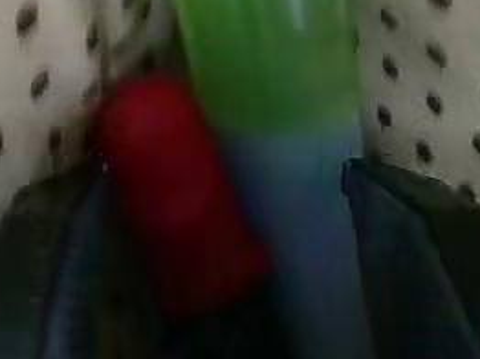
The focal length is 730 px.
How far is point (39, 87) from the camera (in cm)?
8.8
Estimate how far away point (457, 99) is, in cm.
10.0
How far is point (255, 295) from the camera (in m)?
0.11
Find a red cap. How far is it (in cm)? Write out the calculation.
Pixel: (207, 255)
Edges: (124, 85), (225, 303)
Apparent span = √((225 - 124)² + (303 - 85)²) = 240 px
True span ≈ 3.4 cm
Distance from the camera = focal length · true span / apparent span = 730 · 3.4 / 240 = 10.3 cm
